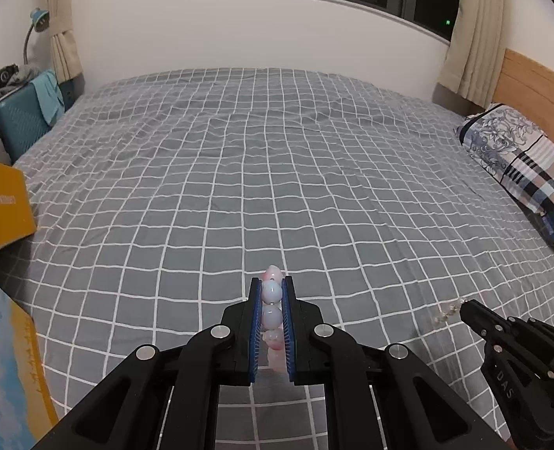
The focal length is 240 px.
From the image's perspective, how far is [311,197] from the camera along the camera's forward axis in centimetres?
39.1

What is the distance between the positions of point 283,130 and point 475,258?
0.520 meters

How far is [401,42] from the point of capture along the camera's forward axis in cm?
74.3

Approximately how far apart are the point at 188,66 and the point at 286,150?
697 mm

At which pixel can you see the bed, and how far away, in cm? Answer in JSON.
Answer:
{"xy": [233, 191], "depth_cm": 38.6}

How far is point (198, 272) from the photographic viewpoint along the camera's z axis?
262 mm

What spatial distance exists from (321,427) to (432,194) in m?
0.492

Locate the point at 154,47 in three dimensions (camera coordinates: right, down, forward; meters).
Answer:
(-0.503, -0.748, 0.703)

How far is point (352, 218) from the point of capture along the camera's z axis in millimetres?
358

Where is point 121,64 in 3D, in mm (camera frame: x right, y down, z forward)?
(-680, -719, 717)

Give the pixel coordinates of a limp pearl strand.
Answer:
(447, 311)

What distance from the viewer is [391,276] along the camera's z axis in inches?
11.04

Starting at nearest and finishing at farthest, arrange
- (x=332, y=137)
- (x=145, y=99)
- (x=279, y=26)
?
(x=332, y=137) → (x=145, y=99) → (x=279, y=26)

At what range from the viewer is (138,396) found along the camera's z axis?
0.134ft

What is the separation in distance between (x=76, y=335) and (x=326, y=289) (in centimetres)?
29.1

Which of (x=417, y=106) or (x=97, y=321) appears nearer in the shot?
(x=97, y=321)

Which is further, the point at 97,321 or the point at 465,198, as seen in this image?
the point at 465,198

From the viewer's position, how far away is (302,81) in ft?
2.526

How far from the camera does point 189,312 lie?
0.739 feet
